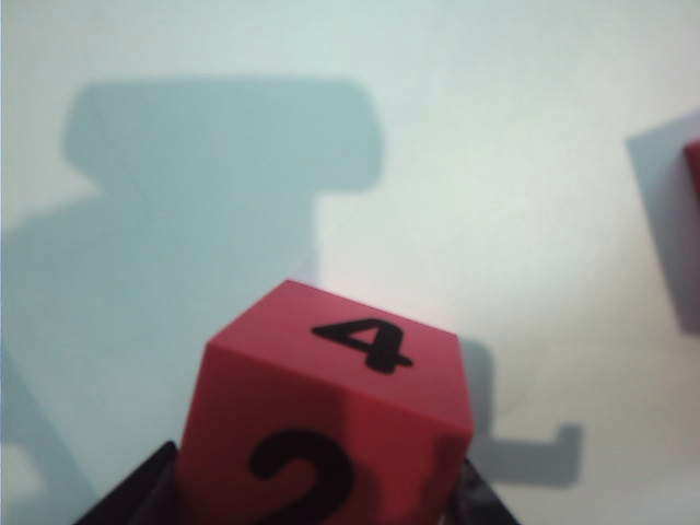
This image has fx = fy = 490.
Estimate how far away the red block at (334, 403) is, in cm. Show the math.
Actual span: about 5.2 cm
Opposite edges: (193, 403), (468, 403)
Span in the image = 468 - 193 = 275 px
Depth = focal length * actual span / span in the image = 490 * 5.2 / 275 = 9.3 cm
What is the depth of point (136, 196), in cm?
13.8
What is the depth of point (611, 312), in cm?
12.8
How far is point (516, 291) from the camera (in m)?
0.13
